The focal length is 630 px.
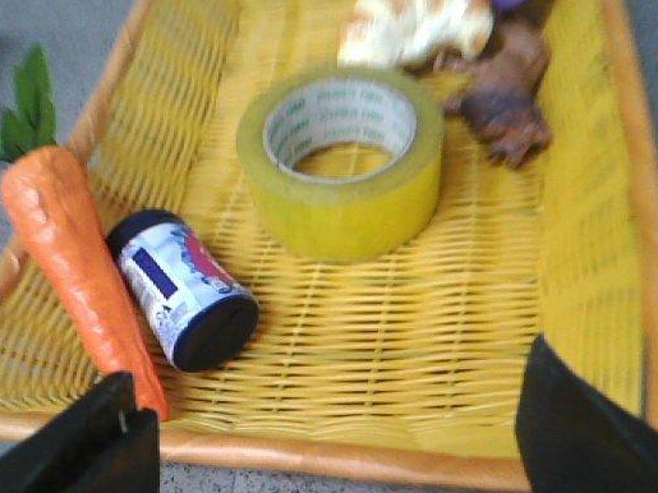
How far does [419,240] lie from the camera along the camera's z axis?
34.4cm

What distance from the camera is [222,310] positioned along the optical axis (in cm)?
28.2

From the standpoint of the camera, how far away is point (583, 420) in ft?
0.30

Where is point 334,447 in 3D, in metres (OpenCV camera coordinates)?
(0.002, 0.071, 0.223)

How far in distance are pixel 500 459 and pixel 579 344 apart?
0.241ft

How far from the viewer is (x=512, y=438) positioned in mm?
251

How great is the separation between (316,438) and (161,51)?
284 mm

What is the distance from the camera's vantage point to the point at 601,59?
1.046 feet

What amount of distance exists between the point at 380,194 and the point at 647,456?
0.23m

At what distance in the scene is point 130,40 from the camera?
39.1cm

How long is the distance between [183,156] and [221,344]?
150mm

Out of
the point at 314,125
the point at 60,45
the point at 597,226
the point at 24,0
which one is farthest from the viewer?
the point at 24,0

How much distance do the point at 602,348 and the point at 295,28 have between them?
12.49 inches

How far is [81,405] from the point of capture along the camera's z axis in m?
0.10

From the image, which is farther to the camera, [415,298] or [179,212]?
[179,212]

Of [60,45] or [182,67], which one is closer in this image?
[182,67]

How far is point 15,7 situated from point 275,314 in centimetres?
43.1

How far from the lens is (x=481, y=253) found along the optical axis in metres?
0.33

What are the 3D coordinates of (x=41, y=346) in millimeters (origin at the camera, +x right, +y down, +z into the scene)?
(-136, 47, 297)

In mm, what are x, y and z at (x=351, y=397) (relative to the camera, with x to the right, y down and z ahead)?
(10, 69, 289)

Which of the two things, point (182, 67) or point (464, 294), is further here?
point (182, 67)

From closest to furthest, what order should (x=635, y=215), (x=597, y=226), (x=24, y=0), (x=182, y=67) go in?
(x=635, y=215) → (x=597, y=226) → (x=182, y=67) → (x=24, y=0)

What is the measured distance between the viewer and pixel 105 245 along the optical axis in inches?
11.66
